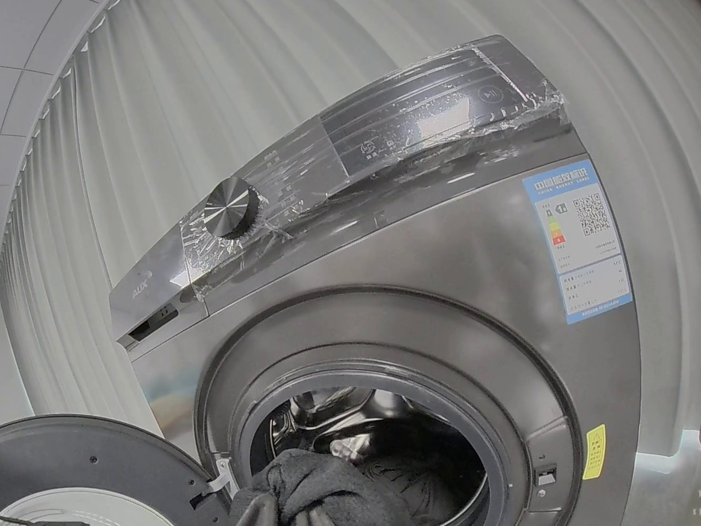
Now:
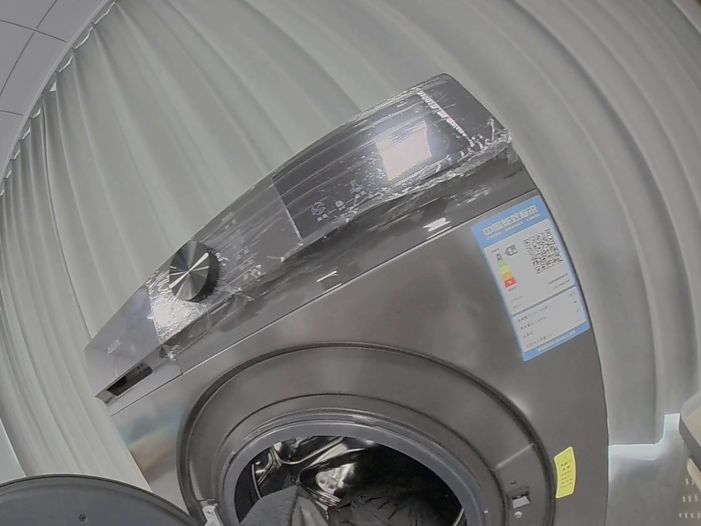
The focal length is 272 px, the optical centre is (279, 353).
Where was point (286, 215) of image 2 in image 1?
[333, 153]
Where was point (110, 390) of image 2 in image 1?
[132, 335]
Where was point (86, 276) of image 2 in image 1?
[112, 232]
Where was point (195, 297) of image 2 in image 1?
[230, 234]
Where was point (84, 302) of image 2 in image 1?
[109, 257]
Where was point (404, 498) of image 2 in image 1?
[418, 473]
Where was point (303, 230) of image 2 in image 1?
[351, 168]
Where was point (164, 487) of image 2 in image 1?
[179, 440]
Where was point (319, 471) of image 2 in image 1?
[334, 439]
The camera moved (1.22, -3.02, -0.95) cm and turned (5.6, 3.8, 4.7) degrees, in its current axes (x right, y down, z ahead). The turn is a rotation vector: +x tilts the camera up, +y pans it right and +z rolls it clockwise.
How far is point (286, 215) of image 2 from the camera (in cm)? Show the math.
Match in image 1: (333, 153)
Lens distortion: too large to triangulate
Depth by eye: about 21.8 cm
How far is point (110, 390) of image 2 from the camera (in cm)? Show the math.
Match in image 1: (132, 335)
Lens distortion: too large to triangulate
Depth by eye: about 38.4 cm
